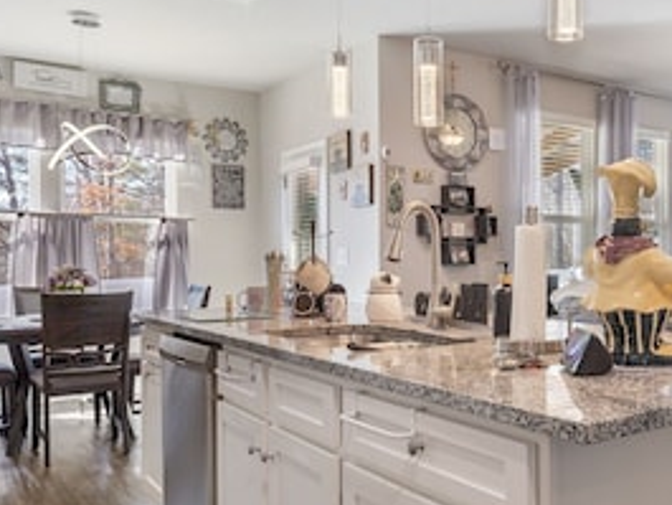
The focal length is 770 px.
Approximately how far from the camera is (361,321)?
3115mm

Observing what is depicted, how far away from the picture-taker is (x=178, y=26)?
546 cm

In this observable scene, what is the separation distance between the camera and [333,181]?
6116 millimetres

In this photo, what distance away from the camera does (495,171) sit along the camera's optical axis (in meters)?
5.84

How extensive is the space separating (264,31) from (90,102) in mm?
1945

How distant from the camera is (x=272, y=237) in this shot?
7.37 metres

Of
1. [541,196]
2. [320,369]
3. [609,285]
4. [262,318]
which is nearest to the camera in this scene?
[609,285]

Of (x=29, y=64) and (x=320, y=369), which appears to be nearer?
(x=320, y=369)

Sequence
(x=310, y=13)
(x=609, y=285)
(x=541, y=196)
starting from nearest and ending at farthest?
(x=609, y=285) → (x=310, y=13) → (x=541, y=196)

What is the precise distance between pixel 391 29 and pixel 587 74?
1886 millimetres

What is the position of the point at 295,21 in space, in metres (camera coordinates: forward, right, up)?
(5.19, -0.22, 1.50)

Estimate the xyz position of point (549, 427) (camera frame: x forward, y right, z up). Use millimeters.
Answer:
(1135, 328, -269)

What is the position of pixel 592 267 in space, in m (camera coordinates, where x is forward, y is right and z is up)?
(1.65, 0.58, -0.03)

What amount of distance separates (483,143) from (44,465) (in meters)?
3.49

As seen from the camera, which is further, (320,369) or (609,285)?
(320,369)

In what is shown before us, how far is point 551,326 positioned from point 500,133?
3.70 metres

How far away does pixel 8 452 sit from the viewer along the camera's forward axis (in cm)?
496

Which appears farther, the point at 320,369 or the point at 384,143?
the point at 384,143

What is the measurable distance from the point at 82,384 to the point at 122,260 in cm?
231

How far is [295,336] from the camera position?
8.86 ft

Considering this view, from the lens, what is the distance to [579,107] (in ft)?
20.5

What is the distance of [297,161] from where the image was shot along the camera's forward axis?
266 inches

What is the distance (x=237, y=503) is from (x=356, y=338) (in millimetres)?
653
